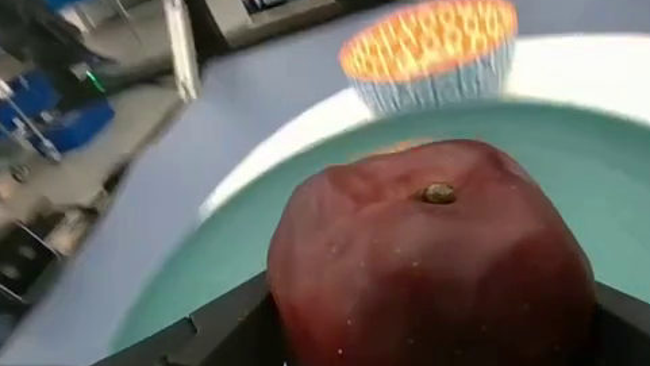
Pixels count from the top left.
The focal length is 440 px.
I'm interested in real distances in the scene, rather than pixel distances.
* **distance the spot at <315, 305> to the spot at <537, 354>:** 1.4 inches.
* **measured depth of the spot at <379, 172>:** 3.3 inches.
* **the spot at <233, 126> camera depth:** 16.7 inches.
